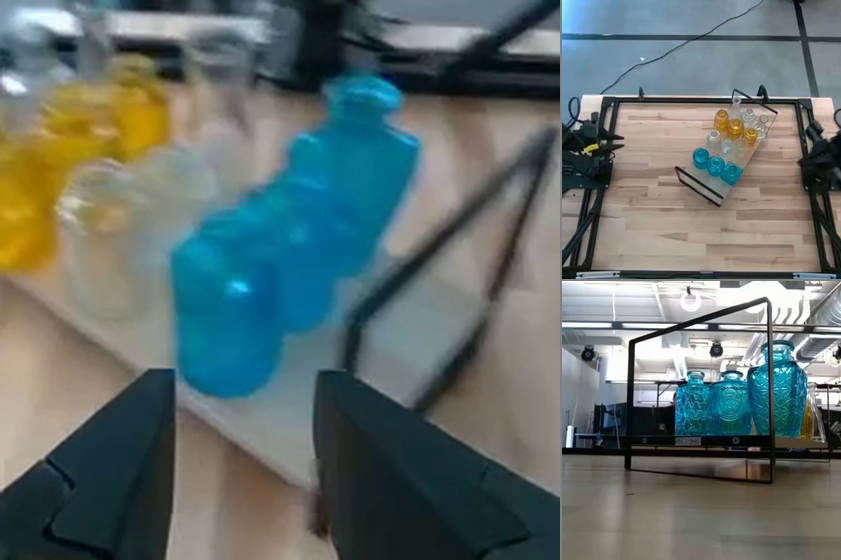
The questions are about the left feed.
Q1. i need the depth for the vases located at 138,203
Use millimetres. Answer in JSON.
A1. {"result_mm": 447}

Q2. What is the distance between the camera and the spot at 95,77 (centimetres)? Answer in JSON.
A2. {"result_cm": 56.3}

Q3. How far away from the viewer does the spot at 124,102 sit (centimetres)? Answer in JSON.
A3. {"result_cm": 53.7}

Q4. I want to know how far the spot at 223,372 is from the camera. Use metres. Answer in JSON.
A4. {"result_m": 0.433}

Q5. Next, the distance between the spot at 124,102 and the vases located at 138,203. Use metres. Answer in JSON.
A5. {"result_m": 0.128}

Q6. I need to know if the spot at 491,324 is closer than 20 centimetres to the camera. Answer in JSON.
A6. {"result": false}

